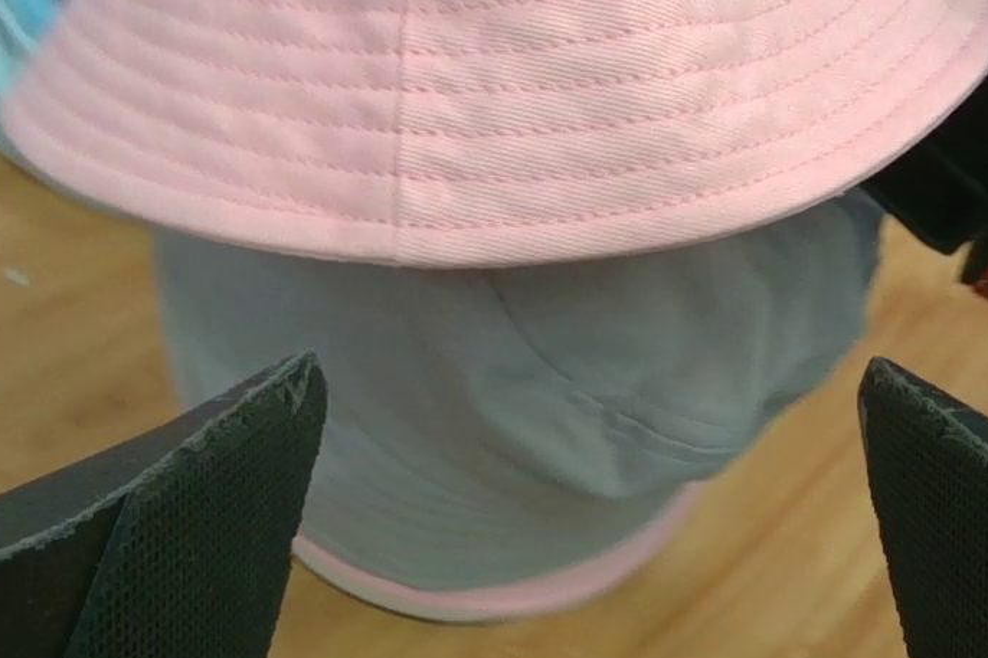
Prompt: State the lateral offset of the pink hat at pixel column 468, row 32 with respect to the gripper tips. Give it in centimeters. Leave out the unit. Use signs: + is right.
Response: -2.2

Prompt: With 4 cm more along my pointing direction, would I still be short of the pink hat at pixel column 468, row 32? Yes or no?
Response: yes

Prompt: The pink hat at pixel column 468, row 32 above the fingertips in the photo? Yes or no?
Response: yes

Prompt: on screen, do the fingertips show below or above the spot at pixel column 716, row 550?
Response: above

